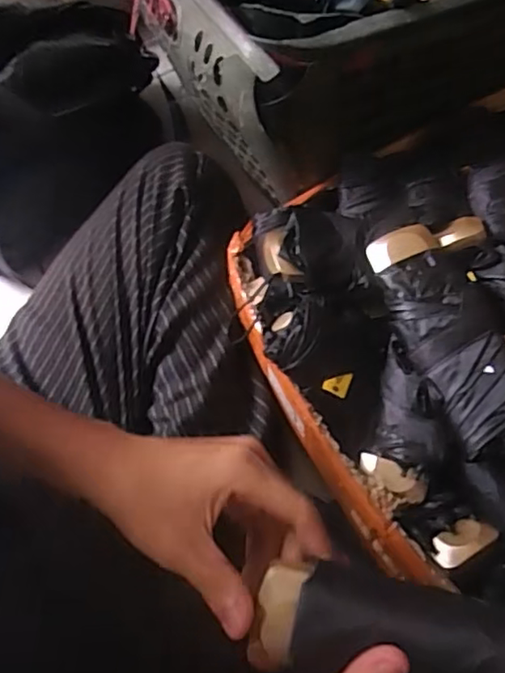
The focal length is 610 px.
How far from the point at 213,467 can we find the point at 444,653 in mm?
142

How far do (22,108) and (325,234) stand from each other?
0.334 m

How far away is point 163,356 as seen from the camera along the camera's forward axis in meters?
0.554

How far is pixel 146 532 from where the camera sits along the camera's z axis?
339 millimetres

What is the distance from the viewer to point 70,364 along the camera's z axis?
0.554 m

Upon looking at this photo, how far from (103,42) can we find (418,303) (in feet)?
1.418

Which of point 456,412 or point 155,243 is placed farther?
point 155,243

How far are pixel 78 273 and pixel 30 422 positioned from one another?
0.228 meters

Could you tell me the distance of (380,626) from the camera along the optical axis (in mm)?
298

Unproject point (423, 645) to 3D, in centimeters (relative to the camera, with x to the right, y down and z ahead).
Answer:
(8.1, 14.1, 29.6)

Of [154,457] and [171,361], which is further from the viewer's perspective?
[171,361]

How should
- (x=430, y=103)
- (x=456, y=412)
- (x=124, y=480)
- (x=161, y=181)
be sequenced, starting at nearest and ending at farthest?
1. (x=124, y=480)
2. (x=456, y=412)
3. (x=430, y=103)
4. (x=161, y=181)

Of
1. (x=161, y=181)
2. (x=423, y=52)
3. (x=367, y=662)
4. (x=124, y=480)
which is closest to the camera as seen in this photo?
(x=367, y=662)

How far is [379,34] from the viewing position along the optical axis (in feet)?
1.321

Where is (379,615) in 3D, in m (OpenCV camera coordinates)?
(0.062, 0.128, 0.302)

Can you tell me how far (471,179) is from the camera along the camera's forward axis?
0.473 meters

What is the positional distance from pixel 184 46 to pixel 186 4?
36 mm

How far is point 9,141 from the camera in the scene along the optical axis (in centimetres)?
61.9

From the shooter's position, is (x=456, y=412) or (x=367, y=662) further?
(x=456, y=412)

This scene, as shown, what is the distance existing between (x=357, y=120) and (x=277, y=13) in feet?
0.407

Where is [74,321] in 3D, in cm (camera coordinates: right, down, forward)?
(-15.1, -1.8, 55.8)

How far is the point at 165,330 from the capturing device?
0.553 m

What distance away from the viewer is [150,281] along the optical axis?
557 millimetres
